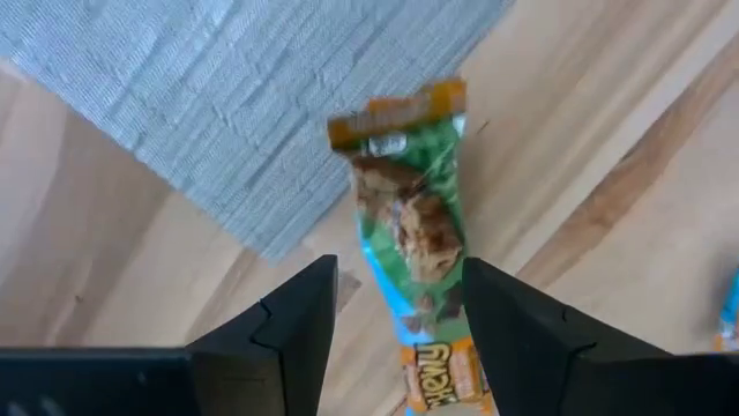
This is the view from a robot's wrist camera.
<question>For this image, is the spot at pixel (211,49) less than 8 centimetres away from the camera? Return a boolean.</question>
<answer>false</answer>
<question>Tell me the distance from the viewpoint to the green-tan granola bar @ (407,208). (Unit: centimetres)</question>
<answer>Measured from the camera, the green-tan granola bar @ (407,208) is 10.6 centimetres away.</answer>
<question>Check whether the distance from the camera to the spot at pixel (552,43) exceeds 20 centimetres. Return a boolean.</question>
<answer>false</answer>
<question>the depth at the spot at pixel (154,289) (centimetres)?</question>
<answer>In camera coordinates, the spot at pixel (154,289) has a depth of 13.6 centimetres.</answer>
